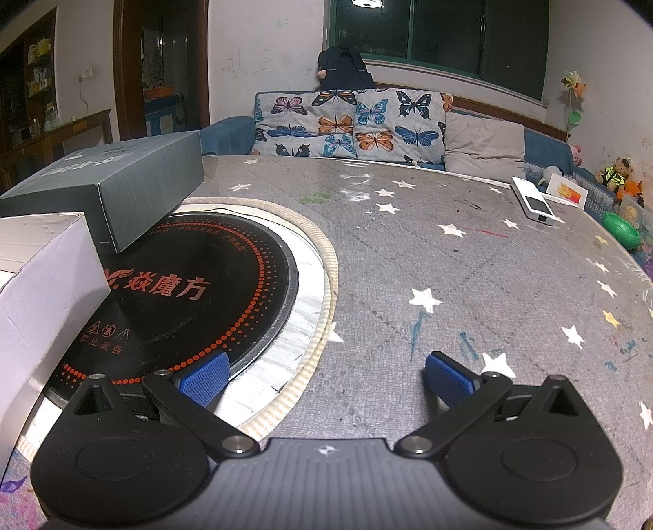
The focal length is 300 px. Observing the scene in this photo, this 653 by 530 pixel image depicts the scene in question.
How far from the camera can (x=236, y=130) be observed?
1358 millimetres

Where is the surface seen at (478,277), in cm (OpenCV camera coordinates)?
(12.0, -0.2, 21.6)

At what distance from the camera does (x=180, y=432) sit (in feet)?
0.178

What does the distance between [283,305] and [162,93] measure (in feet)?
11.666

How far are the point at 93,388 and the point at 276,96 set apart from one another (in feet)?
6.068

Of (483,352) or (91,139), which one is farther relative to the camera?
(91,139)

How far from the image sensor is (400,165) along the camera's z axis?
440 mm

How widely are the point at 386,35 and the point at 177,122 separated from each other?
2.469 m

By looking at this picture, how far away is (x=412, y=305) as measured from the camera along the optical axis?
0.189 m

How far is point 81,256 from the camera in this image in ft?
0.486

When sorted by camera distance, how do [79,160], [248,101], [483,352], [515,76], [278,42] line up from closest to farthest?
[483,352], [79,160], [278,42], [248,101], [515,76]

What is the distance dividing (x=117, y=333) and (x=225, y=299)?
0.079 m

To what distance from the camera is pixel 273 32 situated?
1.421 meters

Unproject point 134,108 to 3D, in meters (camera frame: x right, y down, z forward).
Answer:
(-1.546, -1.400, 1.801)

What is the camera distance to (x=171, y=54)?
2.718 m

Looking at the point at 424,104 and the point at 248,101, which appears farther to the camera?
the point at 248,101

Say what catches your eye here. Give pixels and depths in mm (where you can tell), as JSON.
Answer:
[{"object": "dark grey box", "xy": [109, 183], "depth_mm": 197}, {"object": "green bowl", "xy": [620, 230]}, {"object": "white box", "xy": [41, 294]}, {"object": "round black induction hob", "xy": [183, 294], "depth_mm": 195}, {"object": "card", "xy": [567, 189], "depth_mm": 1400}]

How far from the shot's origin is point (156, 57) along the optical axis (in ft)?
8.288
